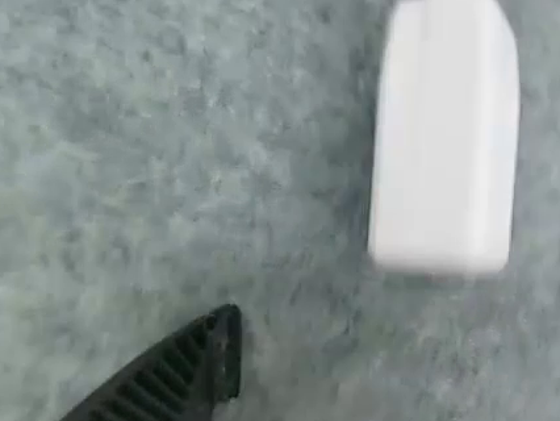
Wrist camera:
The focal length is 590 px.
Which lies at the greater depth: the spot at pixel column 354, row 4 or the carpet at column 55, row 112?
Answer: The spot at pixel column 354, row 4.
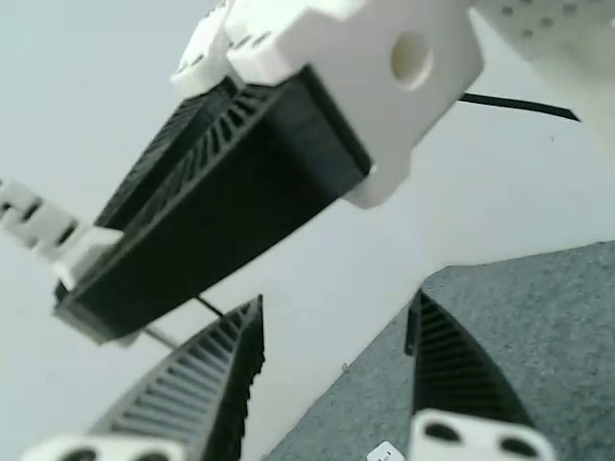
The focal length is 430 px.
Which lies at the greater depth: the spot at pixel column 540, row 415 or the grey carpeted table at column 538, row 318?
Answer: The grey carpeted table at column 538, row 318.
